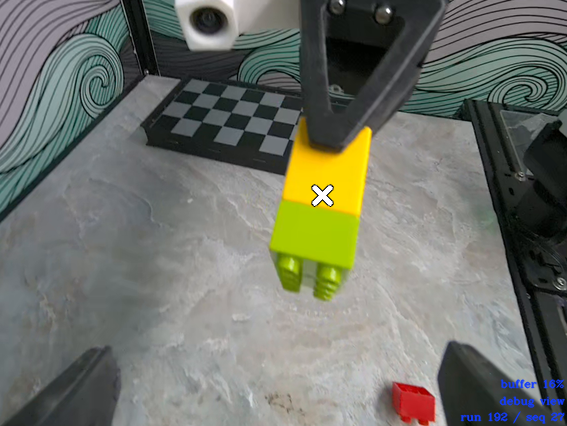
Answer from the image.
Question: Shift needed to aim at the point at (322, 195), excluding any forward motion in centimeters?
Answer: 1.9 cm to the right, 1.4 cm up

